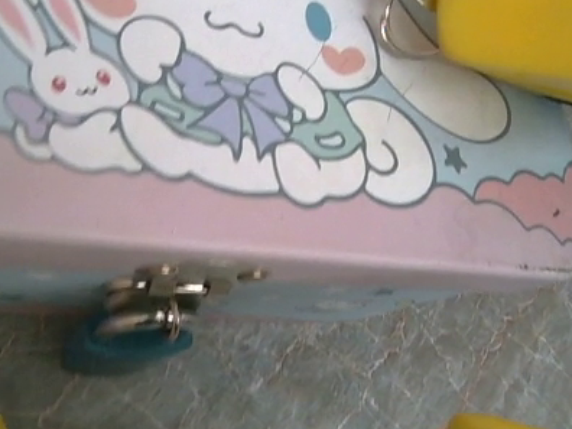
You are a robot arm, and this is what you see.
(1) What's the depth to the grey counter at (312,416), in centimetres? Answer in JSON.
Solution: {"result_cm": 16.4}
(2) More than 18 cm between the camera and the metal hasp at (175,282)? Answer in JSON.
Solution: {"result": false}
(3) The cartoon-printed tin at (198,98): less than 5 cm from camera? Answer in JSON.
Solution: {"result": false}
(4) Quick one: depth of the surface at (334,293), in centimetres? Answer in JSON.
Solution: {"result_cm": 12.1}
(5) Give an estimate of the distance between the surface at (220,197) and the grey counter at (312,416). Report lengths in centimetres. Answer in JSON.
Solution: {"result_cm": 10.2}
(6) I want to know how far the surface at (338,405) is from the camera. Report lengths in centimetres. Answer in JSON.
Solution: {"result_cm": 16.9}
